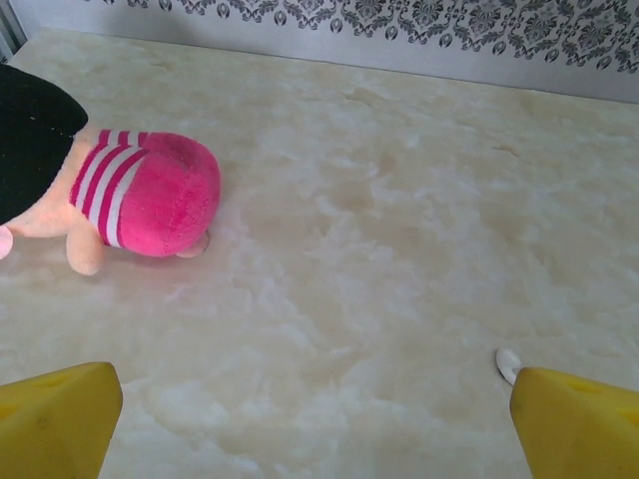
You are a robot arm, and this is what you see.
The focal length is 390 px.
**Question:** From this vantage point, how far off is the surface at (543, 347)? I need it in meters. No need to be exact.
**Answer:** Around 0.27 meters.

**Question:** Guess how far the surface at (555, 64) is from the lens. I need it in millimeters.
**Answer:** Maybe 436 millimeters.

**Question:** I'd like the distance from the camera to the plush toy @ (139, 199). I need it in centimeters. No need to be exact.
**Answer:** About 24 centimeters.

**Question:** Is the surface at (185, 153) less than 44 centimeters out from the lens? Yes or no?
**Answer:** Yes.

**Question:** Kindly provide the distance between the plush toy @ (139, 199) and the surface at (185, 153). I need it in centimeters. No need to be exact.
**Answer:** Around 4 centimeters, point to point.

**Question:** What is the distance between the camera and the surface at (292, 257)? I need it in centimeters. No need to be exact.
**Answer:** Somewhere near 29 centimeters.

